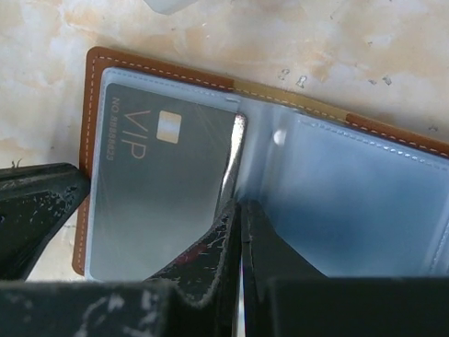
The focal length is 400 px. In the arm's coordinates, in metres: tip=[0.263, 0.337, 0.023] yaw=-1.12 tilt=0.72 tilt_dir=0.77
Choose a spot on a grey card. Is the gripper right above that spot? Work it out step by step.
Grey card: pixel (166, 162)
Where the gripper would land: (248, 201)
Offset right in the picture ≈ -0.029 m
Offset up in the picture ≈ 0.015 m
Picture right, in the arm's axes = (cos(yaw), sin(yaw)) = (cos(-1.12), sin(-1.12)) = (0.436, -0.900)
Picture up, in the arm's axes = (-sin(yaw), cos(yaw)) = (0.900, 0.436)
Move = offset right × picture right + offset up × picture up = -0.029 × (0.436, -0.900) + 0.015 × (0.900, 0.436) = (0.001, 0.033) m
Target = tip + move = (0.263, 0.337) + (0.001, 0.033) = (0.264, 0.370) m
Distance to move = √(0.001² + 0.033²) = 0.033 m
Lined up (within 0.02 m)? 0.033 ≥ 0.02, so no
